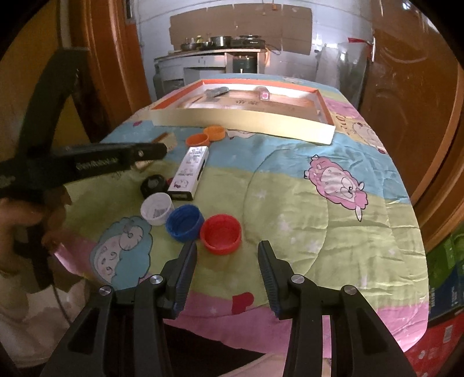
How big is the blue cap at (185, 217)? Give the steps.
Real size ≈ 3.2 cm
Edge pixels: (177, 241), (191, 204)
Size in the image = sqrt((191 - 177)^2 + (241 - 204)^2) = 40 px
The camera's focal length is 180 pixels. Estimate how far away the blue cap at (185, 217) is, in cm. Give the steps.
Distance from the camera = focal length * real size / size in the image = 180 * 3.2 / 40 = 14.4 cm
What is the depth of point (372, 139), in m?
0.242
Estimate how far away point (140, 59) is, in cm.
29.9
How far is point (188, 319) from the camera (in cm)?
9.8
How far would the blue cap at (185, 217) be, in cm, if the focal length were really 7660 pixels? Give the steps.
Distance from the camera = focal length * real size / size in the image = 7660 * 3.2 / 40 = 612.8 cm
